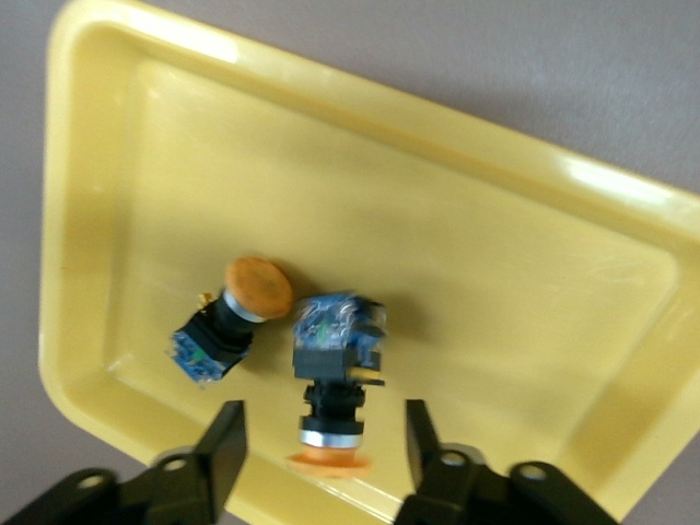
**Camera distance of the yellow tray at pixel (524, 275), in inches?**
Around 7.8 inches.

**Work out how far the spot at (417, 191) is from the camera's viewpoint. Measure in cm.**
That's 20.2 centimeters.

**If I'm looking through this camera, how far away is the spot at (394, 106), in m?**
It's 0.173 meters away.

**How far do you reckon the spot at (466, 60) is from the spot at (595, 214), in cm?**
Just about 8.4 centimeters.

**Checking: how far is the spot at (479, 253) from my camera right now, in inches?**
The spot at (479, 253) sits about 8.0 inches away.

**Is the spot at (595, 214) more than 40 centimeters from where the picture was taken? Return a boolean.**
False

